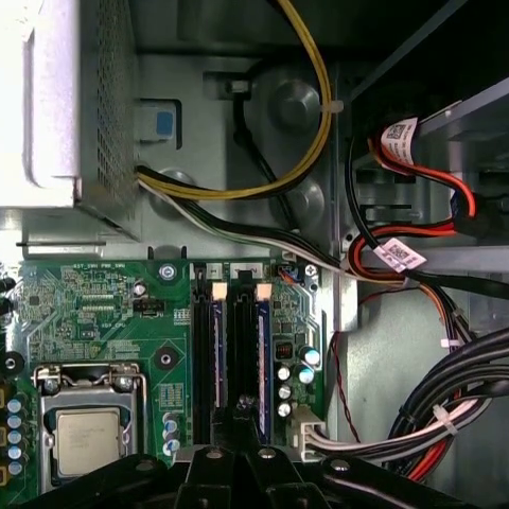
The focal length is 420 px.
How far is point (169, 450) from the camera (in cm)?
20.6
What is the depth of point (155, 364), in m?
0.21
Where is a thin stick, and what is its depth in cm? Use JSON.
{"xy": [261, 355], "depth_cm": 19.8}
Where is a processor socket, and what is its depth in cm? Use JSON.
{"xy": [88, 435], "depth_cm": 20.0}
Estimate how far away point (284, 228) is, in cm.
22.5
